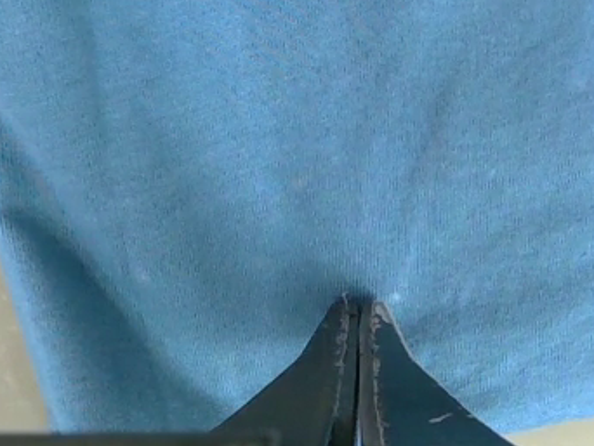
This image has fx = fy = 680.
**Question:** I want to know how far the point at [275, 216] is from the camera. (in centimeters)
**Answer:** Somewhere near 13.9 cm.

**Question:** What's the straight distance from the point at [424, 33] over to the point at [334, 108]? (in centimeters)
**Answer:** Roughly 2.3 cm.

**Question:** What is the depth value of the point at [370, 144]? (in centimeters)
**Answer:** 13.7 cm.

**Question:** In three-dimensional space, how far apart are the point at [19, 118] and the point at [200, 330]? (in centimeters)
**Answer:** The distance is about 5.3 cm.

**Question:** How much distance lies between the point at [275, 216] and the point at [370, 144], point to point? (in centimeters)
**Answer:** Close to 2.4 cm.

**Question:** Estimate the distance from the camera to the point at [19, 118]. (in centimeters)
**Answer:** Around 12.8 cm.

